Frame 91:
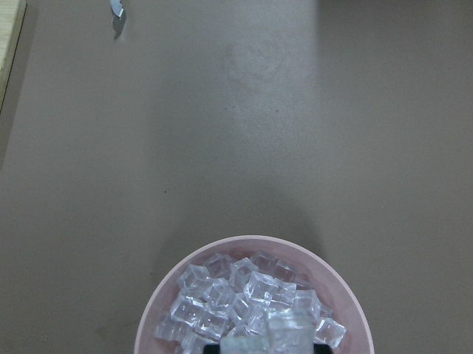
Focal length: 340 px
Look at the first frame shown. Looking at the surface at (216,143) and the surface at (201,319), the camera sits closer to the surface at (201,319).
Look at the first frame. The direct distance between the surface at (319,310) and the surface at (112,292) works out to 230 mm.
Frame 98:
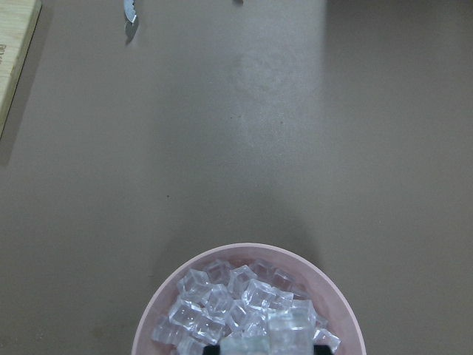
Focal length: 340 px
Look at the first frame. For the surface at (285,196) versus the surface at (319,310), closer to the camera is the surface at (319,310).
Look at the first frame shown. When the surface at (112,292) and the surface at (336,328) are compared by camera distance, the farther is the surface at (112,292).
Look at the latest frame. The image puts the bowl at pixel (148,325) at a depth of 306 mm.
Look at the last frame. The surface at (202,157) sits 435 mm from the camera.
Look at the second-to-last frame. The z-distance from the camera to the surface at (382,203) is 405 mm.
